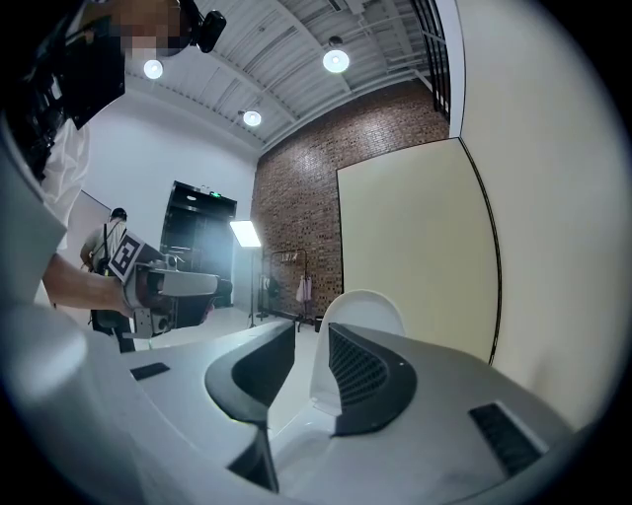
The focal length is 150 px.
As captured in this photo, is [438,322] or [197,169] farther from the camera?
[197,169]

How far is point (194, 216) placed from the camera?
3.187 meters

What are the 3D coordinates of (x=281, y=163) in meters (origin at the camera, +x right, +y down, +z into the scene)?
(-0.908, -2.563, 3.942)

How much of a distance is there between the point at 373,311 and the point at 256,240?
151.8 cm

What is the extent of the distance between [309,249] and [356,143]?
2.389m

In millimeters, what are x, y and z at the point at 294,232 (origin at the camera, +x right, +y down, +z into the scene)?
(-406, -409, 3266)

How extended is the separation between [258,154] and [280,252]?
4094mm

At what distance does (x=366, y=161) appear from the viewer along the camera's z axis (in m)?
0.876

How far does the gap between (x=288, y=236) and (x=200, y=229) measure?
238.2cm

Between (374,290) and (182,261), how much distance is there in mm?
4048

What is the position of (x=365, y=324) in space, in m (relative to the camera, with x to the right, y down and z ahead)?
(0.208, 0.289, 0.533)

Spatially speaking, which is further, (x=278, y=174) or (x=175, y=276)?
(x=278, y=174)

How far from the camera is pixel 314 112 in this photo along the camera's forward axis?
3274 mm

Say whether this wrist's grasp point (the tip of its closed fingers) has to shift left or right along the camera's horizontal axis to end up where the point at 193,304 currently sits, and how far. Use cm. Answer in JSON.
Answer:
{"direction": "left", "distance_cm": 17.8}

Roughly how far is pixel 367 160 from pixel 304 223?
231.8cm

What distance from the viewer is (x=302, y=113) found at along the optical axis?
351.4 centimetres

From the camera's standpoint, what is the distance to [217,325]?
226.0 cm

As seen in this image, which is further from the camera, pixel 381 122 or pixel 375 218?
pixel 381 122

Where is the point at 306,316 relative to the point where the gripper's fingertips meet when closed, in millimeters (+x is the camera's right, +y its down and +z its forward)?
(-116, 1202, 2605)

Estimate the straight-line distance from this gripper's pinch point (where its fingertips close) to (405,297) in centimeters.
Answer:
77.4

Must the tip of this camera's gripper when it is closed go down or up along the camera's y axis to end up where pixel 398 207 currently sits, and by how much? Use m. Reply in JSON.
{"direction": "up", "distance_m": 0.294}

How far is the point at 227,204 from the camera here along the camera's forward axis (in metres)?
3.951

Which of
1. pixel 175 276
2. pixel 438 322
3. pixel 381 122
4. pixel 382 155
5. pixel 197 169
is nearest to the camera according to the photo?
pixel 175 276

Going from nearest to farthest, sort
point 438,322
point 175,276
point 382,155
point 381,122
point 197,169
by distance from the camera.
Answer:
point 175,276
point 438,322
point 382,155
point 381,122
point 197,169

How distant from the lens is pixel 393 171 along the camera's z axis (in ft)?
2.534

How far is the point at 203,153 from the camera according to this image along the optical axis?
3235 mm

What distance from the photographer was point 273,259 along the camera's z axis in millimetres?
3548
